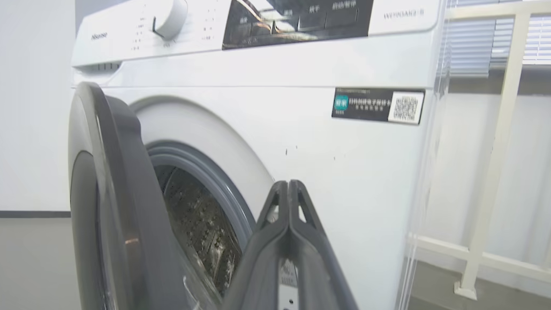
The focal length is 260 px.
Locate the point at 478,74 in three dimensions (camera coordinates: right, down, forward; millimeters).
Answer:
(625, -249, 777)

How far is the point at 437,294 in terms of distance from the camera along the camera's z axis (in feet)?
2.92

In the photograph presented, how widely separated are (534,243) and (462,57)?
1.998 feet

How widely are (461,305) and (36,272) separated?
59.28 inches

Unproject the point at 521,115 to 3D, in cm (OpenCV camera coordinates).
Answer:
(72.8, -11.5, 74.5)

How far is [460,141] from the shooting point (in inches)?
32.46

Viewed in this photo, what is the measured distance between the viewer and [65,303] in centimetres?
87.0

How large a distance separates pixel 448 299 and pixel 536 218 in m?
0.38

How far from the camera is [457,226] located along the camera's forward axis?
2.848 ft

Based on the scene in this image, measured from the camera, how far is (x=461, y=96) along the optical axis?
800 millimetres

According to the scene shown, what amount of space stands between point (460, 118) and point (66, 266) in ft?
5.02

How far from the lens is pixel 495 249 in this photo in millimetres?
825

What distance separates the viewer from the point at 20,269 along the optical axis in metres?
0.97

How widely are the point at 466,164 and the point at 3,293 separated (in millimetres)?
1617

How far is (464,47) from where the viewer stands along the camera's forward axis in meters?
0.78

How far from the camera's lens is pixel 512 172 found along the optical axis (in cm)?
77.8

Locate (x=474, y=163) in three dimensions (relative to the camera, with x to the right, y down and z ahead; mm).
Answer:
(629, 26, 814)
